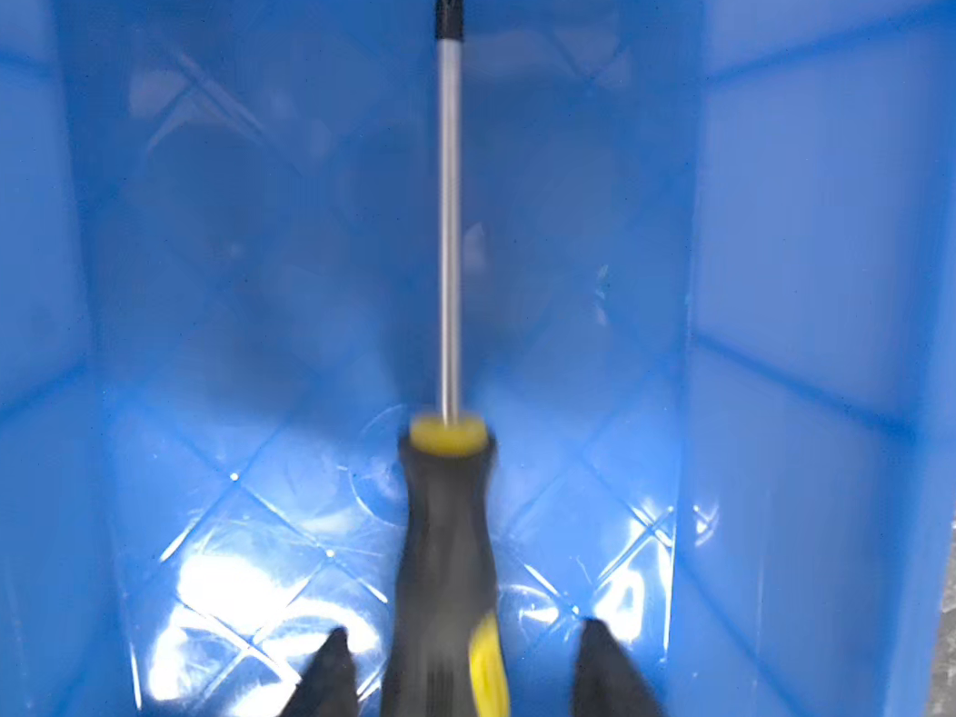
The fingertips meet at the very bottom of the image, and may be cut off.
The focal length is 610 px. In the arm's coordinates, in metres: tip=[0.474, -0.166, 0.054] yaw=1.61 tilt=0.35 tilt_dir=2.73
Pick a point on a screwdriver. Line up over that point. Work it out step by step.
Screwdriver: at (445, 601)
Going straight down, the gripper lands at: (450, 641)
Gap right in the picture ≈ -0.001 m
Gap up in the picture ≈ 0.005 m
Picture right, in the arm's axes = (cos(yaw), sin(yaw)) = (cos(1.61), sin(1.61)) = (-0.039, 0.999)
Picture up, in the arm's axes = (-sin(yaw), cos(yaw)) = (-0.999, -0.039)
Move = gap right * picture right + gap up * picture up = -0.001 * (-0.039, 0.999) + 0.005 * (-0.999, -0.039) = (-0.005, -0.001) m
New position = tip + move = (0.474, -0.166) + (-0.005, -0.001) = (0.469, -0.167) m
Length of the move = sqrt((-0.005)^2 + (-0.001)^2) = 0.005 m
Already lined up (within 0.02 m)? 0.005 < 0.02, so yes
